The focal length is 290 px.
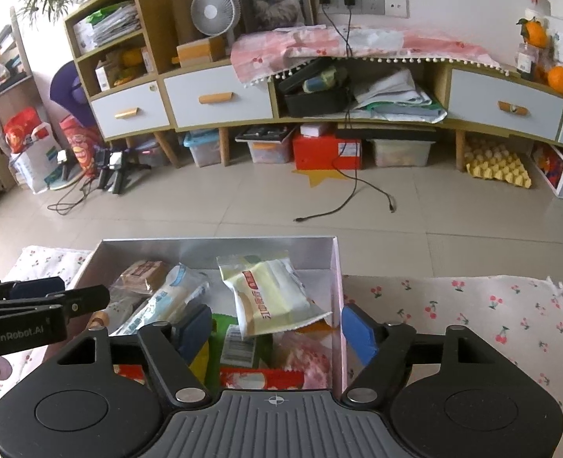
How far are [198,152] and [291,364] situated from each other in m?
1.031

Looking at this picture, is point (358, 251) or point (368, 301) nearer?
point (368, 301)

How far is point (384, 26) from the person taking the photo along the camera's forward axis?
2.533 feet

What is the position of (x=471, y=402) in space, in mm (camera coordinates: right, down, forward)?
(41, 37, 45)

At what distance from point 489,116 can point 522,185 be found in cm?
31.4

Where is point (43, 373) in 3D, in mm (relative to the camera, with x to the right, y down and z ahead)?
(-60, 36, 48)

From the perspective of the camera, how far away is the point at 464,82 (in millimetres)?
651

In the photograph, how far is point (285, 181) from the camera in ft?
3.143

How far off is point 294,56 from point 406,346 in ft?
2.757

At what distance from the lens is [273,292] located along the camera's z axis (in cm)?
20.8

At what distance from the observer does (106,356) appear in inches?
2.50

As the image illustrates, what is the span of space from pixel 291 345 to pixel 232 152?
100.7 cm

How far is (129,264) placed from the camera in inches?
11.38

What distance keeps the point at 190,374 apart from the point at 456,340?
0.077m

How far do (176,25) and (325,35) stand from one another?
52.6 cm

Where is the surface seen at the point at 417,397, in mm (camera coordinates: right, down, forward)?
(30, 36, 51)

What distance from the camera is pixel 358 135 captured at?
86.4 cm

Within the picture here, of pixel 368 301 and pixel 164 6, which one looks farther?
pixel 164 6

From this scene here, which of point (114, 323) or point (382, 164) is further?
point (382, 164)

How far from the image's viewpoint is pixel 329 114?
0.832 meters

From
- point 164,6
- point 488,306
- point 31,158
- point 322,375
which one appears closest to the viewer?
point 322,375

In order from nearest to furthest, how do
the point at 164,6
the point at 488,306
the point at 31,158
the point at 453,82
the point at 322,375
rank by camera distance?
1. the point at 322,375
2. the point at 488,306
3. the point at 453,82
4. the point at 164,6
5. the point at 31,158

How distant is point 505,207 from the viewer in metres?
0.743
